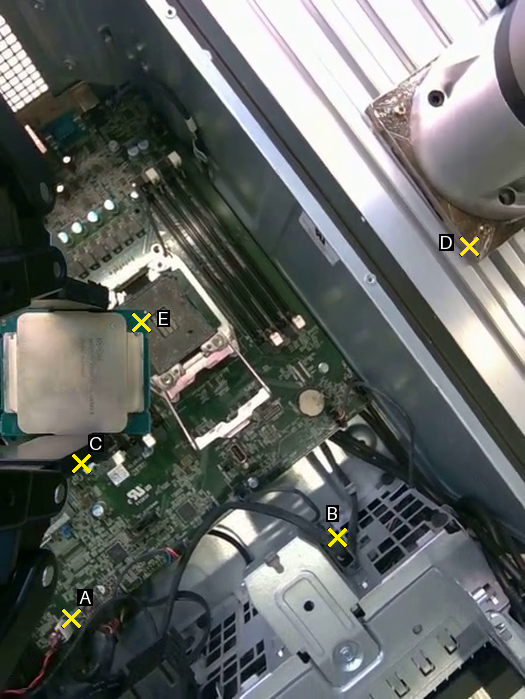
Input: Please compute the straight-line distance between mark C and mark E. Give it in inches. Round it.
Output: 2 in
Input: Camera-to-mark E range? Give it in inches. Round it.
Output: Estimated at 6 in.
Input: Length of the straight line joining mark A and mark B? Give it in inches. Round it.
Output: 8 in or so.
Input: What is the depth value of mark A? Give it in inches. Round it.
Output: That's 12 in.
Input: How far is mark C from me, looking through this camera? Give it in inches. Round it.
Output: About 5 in from the camera.
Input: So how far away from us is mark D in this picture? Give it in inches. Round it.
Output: 14 in.
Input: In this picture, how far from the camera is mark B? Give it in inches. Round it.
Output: It's 13 in away.
